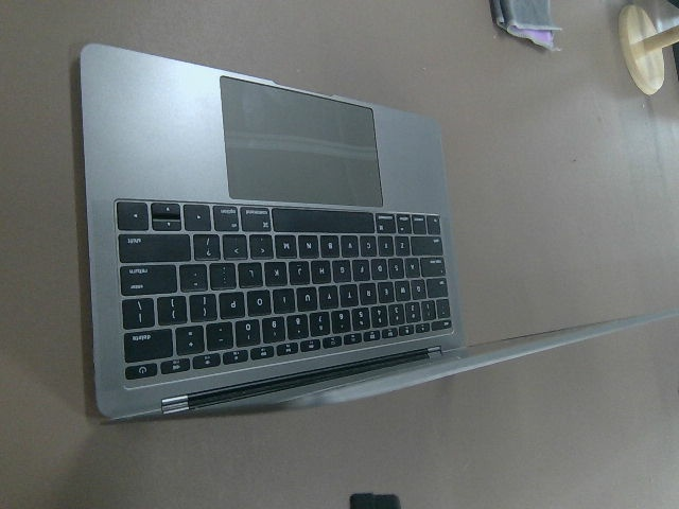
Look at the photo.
**Where along the depth axis is pixel <491, 203>, counting from the camera?**
From the viewpoint of this photo, pixel <491, 203> is 513 millimetres away.

**State how much farther from the camera pixel <355, 87> is than pixel <54, 95>.**
How much farther pixel <355, 87> is than pixel <54, 95> from the camera: 142 millimetres.

**does the camera sit more than 400 millimetres from pixel <157, 279>
True or false?**
False

**Camera-to-pixel <467, 283> range?**
The range from the camera to pixel <467, 283> is 472 millimetres.

**How far does pixel <128, 419> lie from the point of view of this shot?**
From the viewpoint of this photo, pixel <128, 419> is 276 millimetres away.

